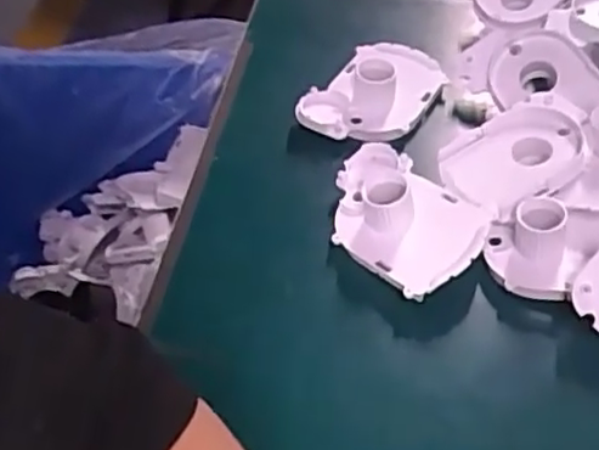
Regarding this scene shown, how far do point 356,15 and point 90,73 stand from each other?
31.1 cm

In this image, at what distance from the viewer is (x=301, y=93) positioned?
514 mm

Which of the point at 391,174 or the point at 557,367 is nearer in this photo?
the point at 557,367

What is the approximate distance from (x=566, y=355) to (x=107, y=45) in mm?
562

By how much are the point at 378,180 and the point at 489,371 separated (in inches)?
4.71

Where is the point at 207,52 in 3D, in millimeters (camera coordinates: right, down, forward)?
(-92, -173, 793)

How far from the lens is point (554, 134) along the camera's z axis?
45.8 cm

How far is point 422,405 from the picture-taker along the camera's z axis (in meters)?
0.390

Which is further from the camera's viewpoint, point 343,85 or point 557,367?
point 343,85

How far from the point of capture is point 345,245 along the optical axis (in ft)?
1.433

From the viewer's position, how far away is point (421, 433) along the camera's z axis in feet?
1.248

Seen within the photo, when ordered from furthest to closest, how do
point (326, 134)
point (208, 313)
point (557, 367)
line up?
point (326, 134)
point (208, 313)
point (557, 367)

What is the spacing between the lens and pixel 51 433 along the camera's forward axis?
0.937 feet

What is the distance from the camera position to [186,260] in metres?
0.452

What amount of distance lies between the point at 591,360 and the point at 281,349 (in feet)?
0.523

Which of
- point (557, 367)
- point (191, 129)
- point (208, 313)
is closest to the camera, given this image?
point (557, 367)

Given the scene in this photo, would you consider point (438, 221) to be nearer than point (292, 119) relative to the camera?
Yes

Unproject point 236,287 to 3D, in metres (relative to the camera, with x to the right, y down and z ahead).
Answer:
(-0.034, 0.034, 0.440)

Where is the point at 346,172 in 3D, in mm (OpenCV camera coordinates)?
(28, -31, 463)

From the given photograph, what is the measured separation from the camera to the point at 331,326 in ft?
1.387

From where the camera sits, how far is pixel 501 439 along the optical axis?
0.374 m

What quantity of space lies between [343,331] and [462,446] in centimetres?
8.7

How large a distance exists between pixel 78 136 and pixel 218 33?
0.175m
